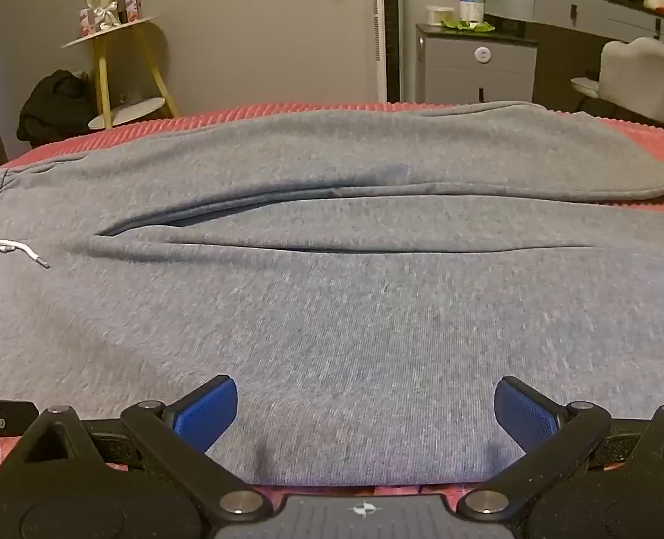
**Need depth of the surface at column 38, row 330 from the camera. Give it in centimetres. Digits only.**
25.9

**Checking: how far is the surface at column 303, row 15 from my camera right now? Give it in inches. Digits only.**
63.2

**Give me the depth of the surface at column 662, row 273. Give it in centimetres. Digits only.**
23.6

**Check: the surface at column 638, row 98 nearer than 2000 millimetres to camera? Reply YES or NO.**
YES

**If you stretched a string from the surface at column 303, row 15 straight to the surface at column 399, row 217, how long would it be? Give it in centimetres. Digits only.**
169.4

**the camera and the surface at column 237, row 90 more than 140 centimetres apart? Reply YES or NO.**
YES

